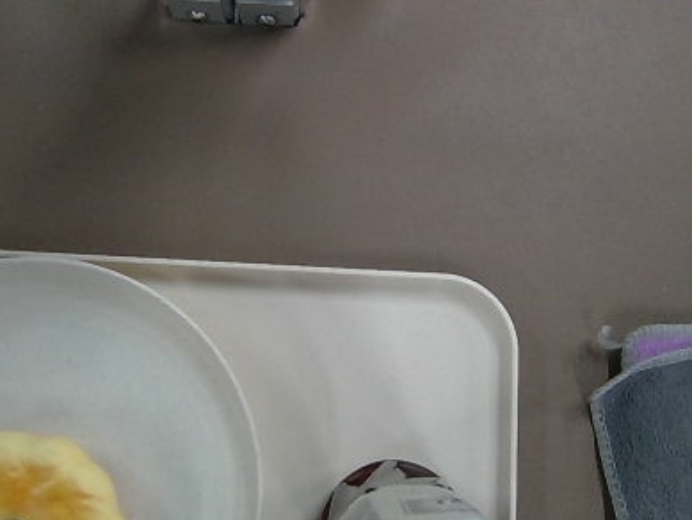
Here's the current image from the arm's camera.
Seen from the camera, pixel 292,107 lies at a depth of 40.2cm.
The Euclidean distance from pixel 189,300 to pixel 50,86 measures 12.6cm.
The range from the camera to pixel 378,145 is 40.0cm.
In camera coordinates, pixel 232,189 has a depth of 39.3cm.
